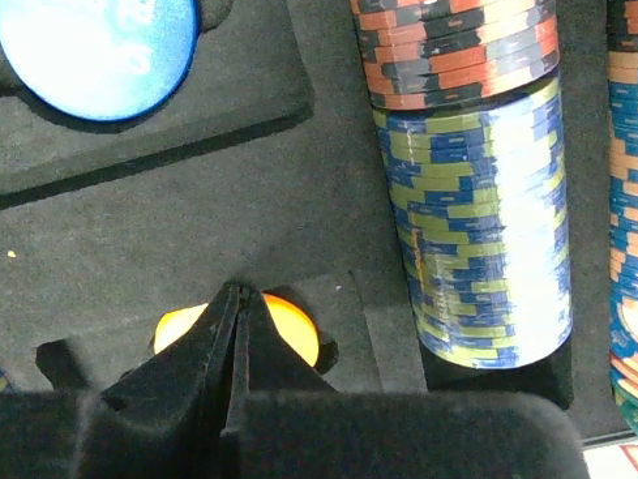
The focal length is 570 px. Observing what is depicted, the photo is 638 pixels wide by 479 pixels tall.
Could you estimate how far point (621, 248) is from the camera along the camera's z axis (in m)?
0.147

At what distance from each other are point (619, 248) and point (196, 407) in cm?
11.9

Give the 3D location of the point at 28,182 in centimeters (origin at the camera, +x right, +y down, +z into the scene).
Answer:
(-7.5, -1.5, 13.8)

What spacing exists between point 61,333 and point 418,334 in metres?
0.097

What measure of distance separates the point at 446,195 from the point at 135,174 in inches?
2.76

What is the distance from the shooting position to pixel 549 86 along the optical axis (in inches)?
4.57

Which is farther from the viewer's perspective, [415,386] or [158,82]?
[415,386]

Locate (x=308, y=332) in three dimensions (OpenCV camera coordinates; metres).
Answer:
(-0.003, 0.027, 0.165)

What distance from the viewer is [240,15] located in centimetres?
12.6

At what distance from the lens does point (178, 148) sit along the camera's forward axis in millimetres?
137

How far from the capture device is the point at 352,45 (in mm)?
120

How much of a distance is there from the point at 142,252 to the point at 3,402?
10.9 centimetres

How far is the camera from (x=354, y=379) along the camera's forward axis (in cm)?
17.8

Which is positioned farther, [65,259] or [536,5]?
[65,259]

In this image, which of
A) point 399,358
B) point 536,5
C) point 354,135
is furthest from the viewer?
point 399,358

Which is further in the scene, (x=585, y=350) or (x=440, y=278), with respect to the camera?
(x=585, y=350)

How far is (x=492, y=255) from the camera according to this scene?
12.8 cm

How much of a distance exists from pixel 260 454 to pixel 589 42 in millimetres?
123

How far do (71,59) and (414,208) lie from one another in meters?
0.089

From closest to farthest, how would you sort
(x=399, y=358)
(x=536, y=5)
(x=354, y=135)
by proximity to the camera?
(x=536, y=5) < (x=354, y=135) < (x=399, y=358)

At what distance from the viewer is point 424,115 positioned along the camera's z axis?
0.381 ft

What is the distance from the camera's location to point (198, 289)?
0.144 metres

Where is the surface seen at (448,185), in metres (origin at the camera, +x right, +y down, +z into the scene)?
(0.027, -0.011, 0.121)
